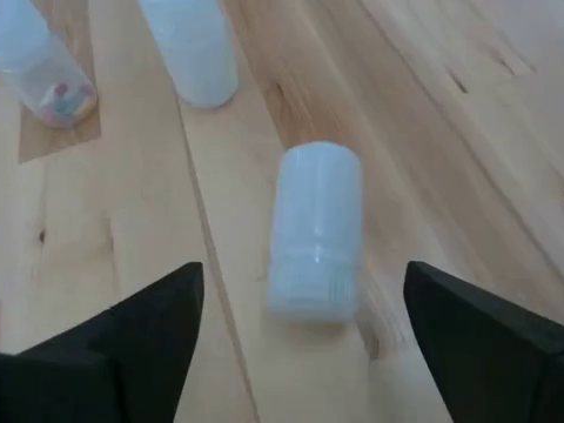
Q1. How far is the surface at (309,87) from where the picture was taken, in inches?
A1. 8.0 inches.

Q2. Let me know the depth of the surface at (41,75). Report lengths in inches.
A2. 7.0 inches.

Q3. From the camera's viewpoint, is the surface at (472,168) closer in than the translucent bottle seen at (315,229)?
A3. No.

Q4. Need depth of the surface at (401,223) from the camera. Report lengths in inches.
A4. 6.3 inches.

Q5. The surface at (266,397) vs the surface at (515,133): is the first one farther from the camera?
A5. No.

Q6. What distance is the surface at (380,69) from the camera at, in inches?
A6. 8.0 inches.

